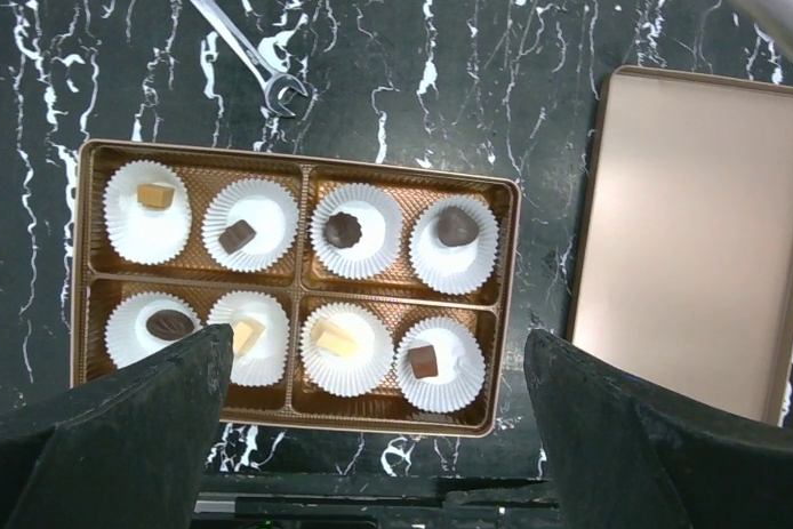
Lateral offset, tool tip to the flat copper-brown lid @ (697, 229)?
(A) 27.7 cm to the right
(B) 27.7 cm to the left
(A)
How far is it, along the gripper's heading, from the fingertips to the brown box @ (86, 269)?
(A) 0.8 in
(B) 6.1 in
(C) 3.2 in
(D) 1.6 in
(B)
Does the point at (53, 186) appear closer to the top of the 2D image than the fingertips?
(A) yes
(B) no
(A)
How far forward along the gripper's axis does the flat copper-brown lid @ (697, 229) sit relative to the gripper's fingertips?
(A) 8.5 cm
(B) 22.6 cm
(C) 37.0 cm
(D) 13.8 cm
(B)
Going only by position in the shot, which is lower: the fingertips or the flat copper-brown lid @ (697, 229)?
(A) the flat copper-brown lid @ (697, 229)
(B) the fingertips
(B)
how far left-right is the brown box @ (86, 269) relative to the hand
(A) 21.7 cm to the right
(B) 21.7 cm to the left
(B)
